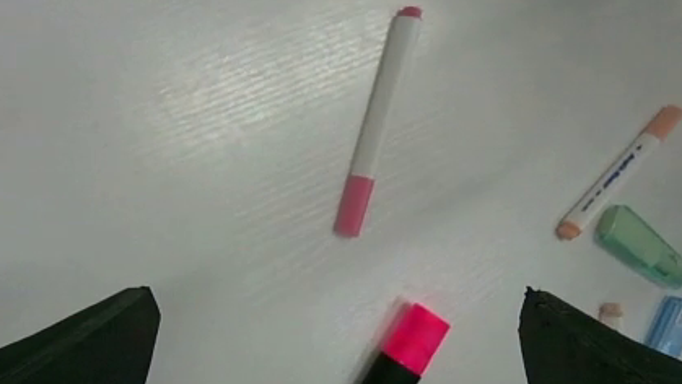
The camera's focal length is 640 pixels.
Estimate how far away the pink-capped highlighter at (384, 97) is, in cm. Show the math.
True span ≈ 12.4 cm
Edges: (344, 237), (411, 7)
Span in the image = sqrt((411 - 344)^2 + (237 - 7)^2) = 240 px
Distance = focal length * true span / span in the image = 640 * 12.4 / 240 = 33.1 cm
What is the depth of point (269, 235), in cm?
31.2
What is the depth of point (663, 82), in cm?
41.9
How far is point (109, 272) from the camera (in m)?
0.282
